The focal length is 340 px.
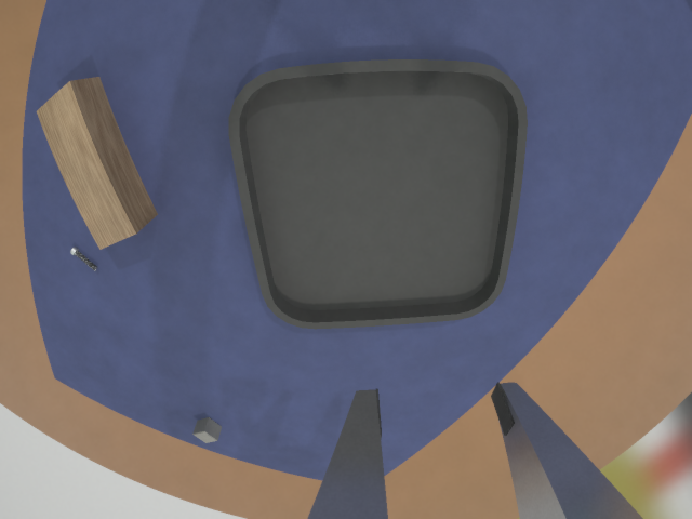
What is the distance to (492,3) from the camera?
177 mm

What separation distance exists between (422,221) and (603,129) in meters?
0.185

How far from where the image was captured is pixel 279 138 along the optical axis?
230 millimetres

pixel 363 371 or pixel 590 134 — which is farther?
pixel 363 371

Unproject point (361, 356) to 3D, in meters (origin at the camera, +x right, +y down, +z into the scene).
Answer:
(0.016, 0.100, 0.343)

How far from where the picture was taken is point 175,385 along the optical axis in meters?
0.382

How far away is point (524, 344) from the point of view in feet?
1.111

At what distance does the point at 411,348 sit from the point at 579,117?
0.886 ft

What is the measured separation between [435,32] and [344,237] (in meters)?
0.170

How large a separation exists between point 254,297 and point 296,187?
0.116 m

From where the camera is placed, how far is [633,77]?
189mm

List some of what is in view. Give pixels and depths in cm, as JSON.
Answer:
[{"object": "block", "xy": [95, 161], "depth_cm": 19.9}, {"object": "bolt", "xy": [83, 258], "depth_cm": 27.9}, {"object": "tray", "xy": [380, 188], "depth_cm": 24.9}]

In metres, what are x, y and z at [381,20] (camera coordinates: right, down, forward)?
(0.024, -0.161, 0.189)

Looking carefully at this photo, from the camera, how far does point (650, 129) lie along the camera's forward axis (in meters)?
0.210

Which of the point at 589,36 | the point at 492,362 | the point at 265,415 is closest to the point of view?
the point at 589,36

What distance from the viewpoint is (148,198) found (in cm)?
25.3

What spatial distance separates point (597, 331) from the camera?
1585 millimetres

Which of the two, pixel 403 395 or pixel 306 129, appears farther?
pixel 403 395
